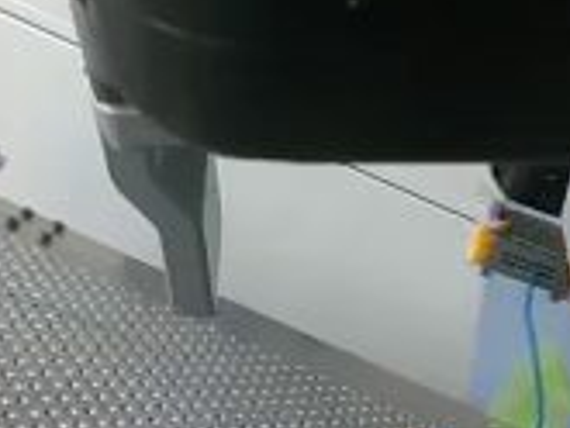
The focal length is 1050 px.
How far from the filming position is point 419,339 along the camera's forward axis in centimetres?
140.4

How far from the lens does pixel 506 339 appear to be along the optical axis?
3.628 ft

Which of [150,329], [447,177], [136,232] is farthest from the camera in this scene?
[136,232]

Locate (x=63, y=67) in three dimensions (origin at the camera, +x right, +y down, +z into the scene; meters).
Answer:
(-0.285, -0.189, 1.375)

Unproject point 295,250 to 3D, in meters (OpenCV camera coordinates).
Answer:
(0.014, 0.048, 1.395)

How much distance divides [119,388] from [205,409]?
64 millimetres

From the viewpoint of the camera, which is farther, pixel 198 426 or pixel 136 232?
pixel 136 232

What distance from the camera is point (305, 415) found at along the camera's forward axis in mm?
799

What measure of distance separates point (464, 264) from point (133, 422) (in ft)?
2.437

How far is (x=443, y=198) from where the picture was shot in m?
1.337

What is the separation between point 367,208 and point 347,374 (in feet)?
1.633

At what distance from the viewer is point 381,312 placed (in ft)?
4.600

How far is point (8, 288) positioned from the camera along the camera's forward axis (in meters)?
0.806

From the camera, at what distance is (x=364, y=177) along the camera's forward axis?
134.7cm

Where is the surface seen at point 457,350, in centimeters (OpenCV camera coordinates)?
(23.3, 18.4, 140.1)

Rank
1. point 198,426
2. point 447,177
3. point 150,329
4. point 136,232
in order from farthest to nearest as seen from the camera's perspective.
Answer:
point 136,232
point 447,177
point 150,329
point 198,426

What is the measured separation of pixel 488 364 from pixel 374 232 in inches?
13.42

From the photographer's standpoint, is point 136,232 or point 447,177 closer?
point 447,177

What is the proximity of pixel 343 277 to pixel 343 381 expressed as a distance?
528 millimetres

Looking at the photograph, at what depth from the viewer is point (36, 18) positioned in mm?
1370

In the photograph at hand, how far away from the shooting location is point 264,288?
1420 millimetres

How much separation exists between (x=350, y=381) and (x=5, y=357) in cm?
29.6
